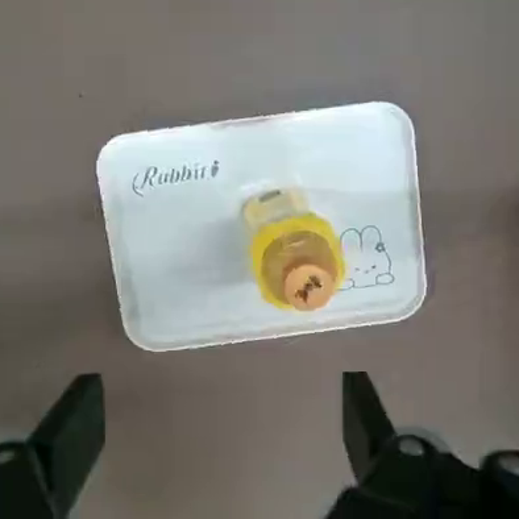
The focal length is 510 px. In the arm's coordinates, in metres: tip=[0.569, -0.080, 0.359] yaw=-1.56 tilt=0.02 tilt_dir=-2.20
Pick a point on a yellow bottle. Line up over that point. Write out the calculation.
Yellow bottle: pixel (295, 248)
Spot straight below the gripper: (241, 215)
Error right in the picture ≈ 0.036 m
Error up in the picture ≈ 0.008 m (as if seen from straight overhead; perspective puts the point's pixel below the landing spot)
Picture right, in the arm's axes = (cos(yaw), sin(yaw)) = (cos(-1.56), sin(-1.56)) = (0.011, -1.000)
Picture up, in the arm's axes = (-sin(yaw), cos(yaw)) = (1.000, 0.011)
Move = error right × picture right + error up × picture up = 0.036 × (0.011, -1.000) + 0.008 × (1.000, 0.011) = (0.008, -0.036) m
Goal = tip + move = (0.569, -0.080) + (0.008, -0.036) = (0.577, -0.116) m
Length of the move = √(0.008² + (-0.036)²) = 0.037 m
Already lined up (within 0.02 m)? 0.037 ≥ 0.02, so no
